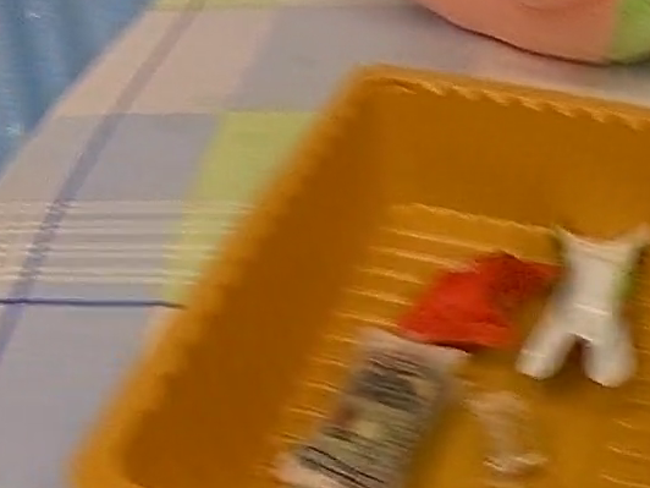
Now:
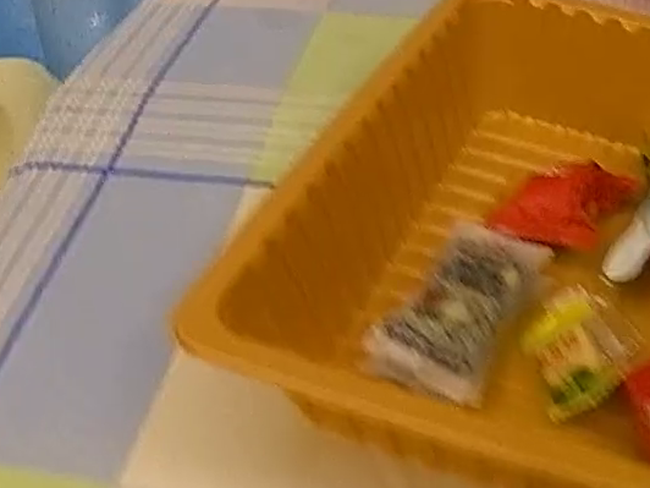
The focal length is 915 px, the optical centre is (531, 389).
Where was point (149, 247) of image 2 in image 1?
[62, 381]
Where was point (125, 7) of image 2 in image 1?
[36, 117]
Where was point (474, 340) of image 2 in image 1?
[389, 459]
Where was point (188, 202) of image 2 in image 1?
[98, 329]
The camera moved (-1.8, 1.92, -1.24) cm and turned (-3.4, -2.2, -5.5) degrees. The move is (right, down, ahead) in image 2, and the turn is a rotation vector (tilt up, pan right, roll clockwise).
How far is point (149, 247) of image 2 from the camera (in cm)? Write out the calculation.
Match in image 1: (62, 381)
Lens distortion: too large to triangulate
Depth by eye ≈ 38.1 cm
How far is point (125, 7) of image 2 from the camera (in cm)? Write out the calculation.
Match in image 1: (36, 117)
Lens distortion: too large to triangulate
Depth by eye ≈ 85.2 cm
